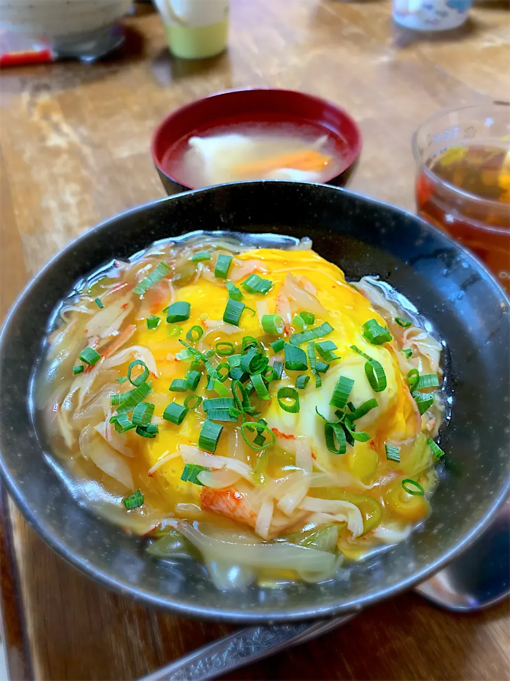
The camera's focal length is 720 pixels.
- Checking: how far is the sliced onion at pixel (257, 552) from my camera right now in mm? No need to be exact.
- Estimated at 261 mm.
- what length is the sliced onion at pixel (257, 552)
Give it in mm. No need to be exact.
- around 57 mm
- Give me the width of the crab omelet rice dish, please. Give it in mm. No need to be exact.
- roughly 160 mm
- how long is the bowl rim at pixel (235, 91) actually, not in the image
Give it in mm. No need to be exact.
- It comes to about 116 mm.
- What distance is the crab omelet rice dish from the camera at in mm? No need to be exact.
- It's 275 mm away.
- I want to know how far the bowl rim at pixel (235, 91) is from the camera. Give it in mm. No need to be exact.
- Around 429 mm.
